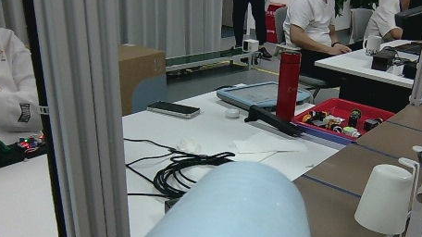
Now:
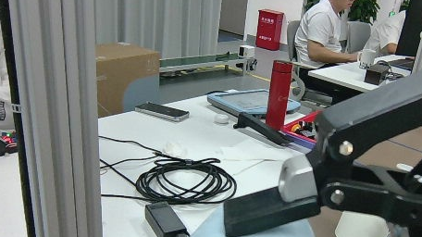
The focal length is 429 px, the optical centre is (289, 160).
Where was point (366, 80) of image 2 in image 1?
[373, 66]
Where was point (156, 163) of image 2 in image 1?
[172, 160]
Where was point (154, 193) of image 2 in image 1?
[172, 190]
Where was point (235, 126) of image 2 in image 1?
[246, 120]
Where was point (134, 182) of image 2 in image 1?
[152, 180]
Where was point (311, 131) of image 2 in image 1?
[322, 121]
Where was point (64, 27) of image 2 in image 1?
[85, 27]
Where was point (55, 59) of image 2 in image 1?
[78, 60]
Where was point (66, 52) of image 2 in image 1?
[88, 52]
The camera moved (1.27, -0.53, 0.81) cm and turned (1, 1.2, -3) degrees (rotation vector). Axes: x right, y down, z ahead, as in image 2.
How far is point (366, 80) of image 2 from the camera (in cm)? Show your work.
Same point in image 1: (373, 66)
Lens distortion: small
Corrected for the turn = (373, 66) rotated by (-1, -1.2, 3) degrees = (368, 78)
Parallax in x = 368 − 366 = 2 px, too small to triangulate
Depth ≈ 218.9 cm
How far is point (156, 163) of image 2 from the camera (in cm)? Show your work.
Same point in image 1: (172, 160)
Lens distortion: small
Corrected for the turn = (172, 160) rotated by (-1, -1.2, 3) degrees = (162, 161)
Parallax in x = 162 − 156 = 6 px, too small to triangulate
Depth ≈ 104.9 cm
